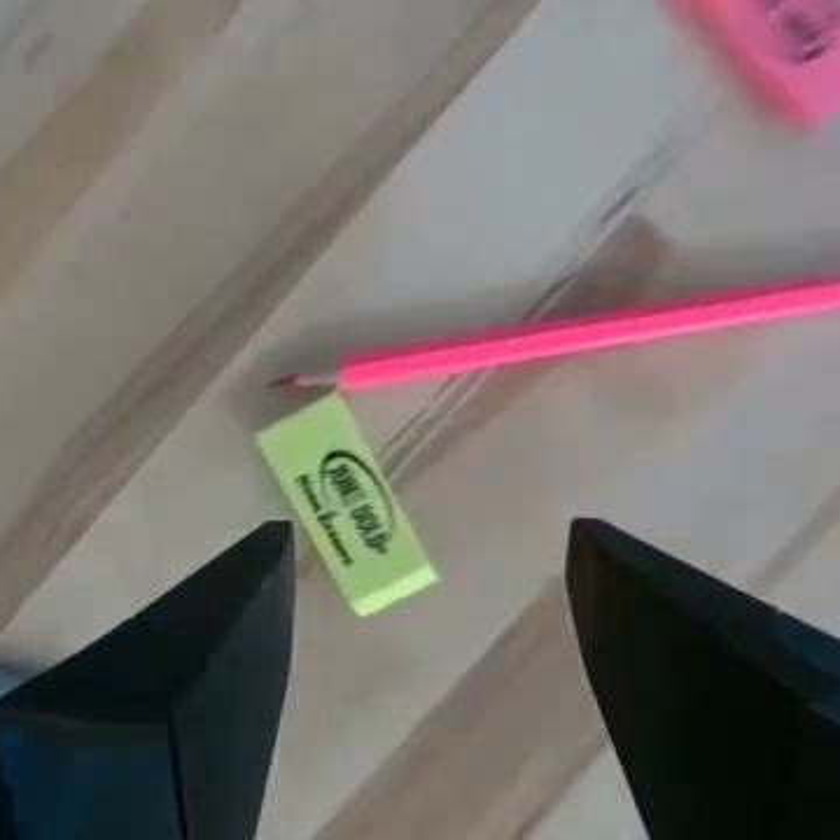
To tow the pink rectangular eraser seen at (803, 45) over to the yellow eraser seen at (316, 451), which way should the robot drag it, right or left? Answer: left
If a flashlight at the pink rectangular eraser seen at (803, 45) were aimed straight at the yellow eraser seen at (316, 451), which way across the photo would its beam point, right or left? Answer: left
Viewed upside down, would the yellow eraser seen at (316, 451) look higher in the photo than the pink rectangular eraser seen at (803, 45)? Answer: yes
